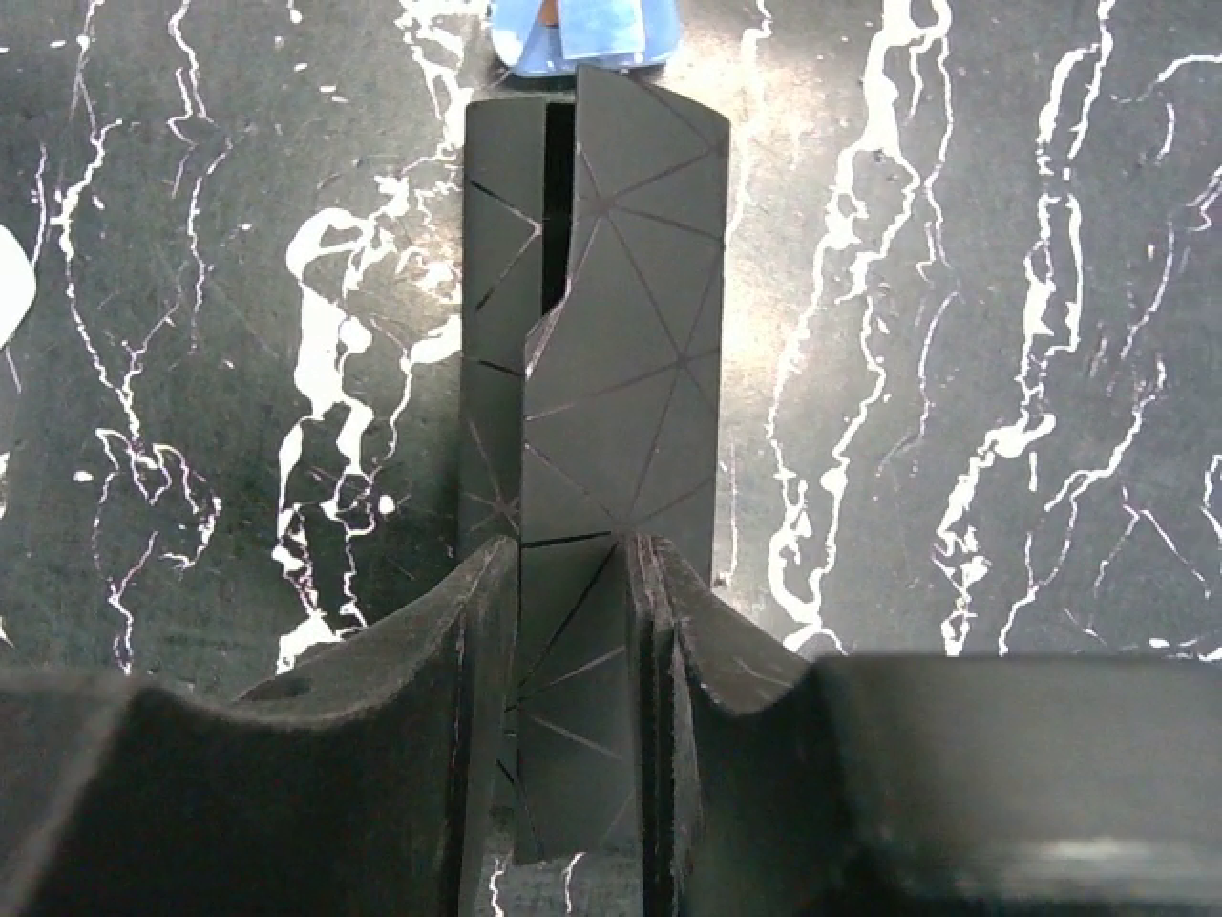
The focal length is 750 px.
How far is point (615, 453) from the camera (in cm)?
16.5
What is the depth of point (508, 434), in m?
0.162
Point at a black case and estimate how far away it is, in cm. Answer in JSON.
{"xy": [596, 195], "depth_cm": 15.8}
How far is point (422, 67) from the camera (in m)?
0.184
